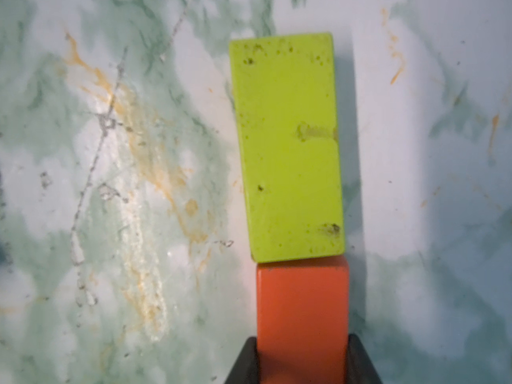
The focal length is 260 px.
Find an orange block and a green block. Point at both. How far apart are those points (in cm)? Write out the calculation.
Orange block: pixel (304, 289), depth ~ 8.0 cm
Green block: pixel (282, 69), depth ~ 7.4 cm
Difference across the image ~ 6.0 cm
Depth difference = 8.0 - 7.4 = 0.6 cm
Straight-line distance = sqrt(difference across the image**2 + depth difference**2) = sqrt(6.0**2 + 0.6**2) = 6.0 cm
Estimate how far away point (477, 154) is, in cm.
9.5
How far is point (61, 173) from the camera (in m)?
0.088
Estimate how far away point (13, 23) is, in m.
0.082
